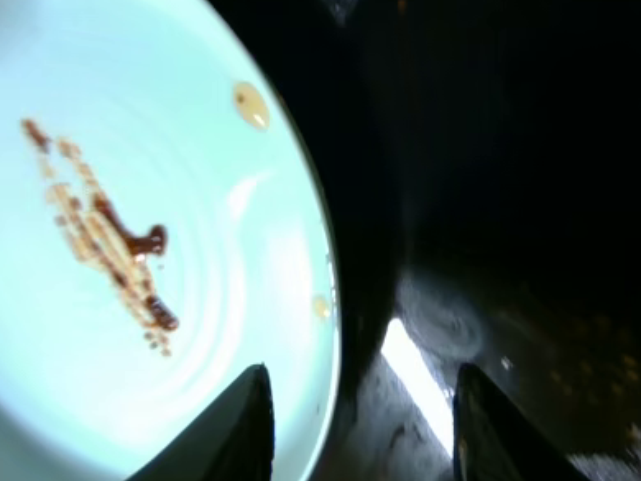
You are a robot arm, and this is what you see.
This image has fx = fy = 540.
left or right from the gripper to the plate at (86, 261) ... left
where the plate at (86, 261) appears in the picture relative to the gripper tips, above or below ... above
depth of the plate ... 6 inches
